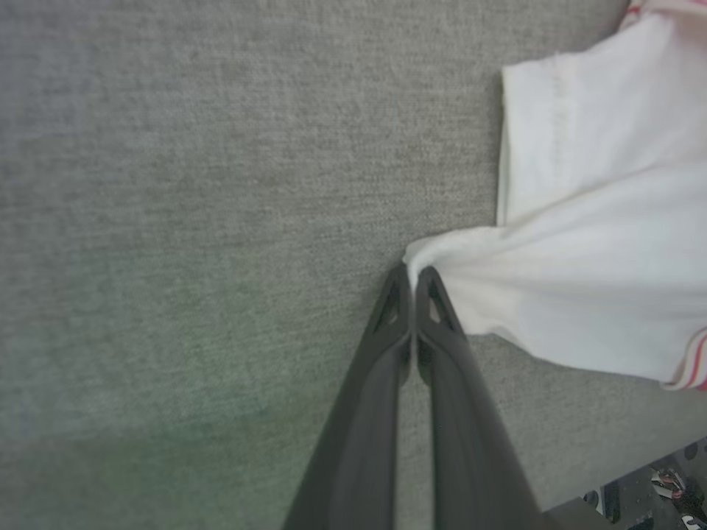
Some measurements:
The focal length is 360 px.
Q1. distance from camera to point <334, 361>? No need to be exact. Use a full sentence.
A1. Point <334, 361> lies at roughly 10 cm from the camera.

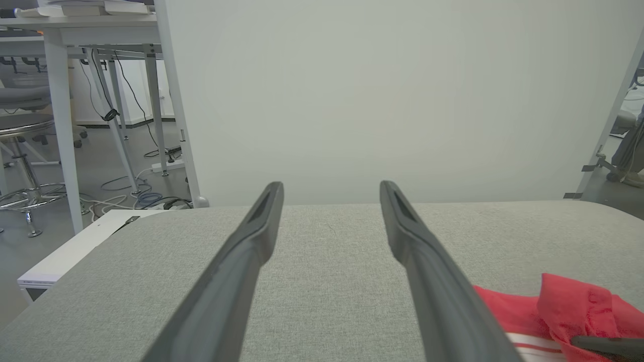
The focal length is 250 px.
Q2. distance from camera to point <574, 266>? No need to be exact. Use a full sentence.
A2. Point <574, 266> lies at roughly 34 cm from the camera.

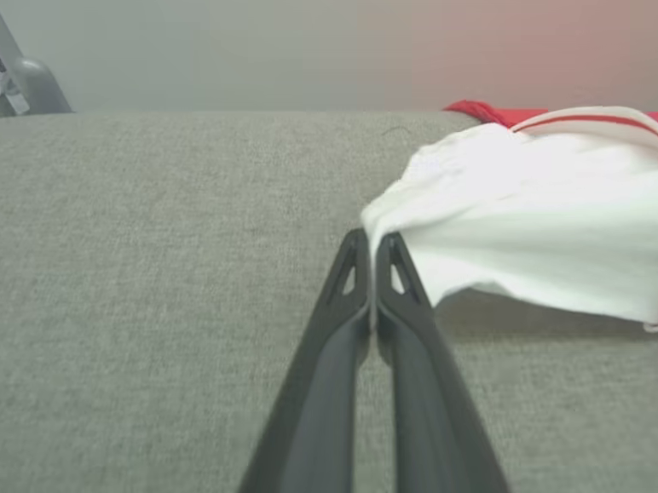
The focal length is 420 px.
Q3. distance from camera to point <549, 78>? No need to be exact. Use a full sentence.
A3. Point <549, 78> lies at roughly 45 cm from the camera.

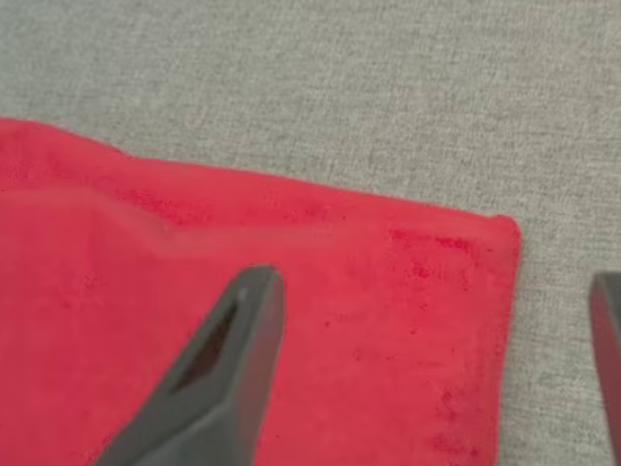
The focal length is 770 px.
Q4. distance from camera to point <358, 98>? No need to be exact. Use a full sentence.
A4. Point <358, 98> lies at roughly 26 cm from the camera.

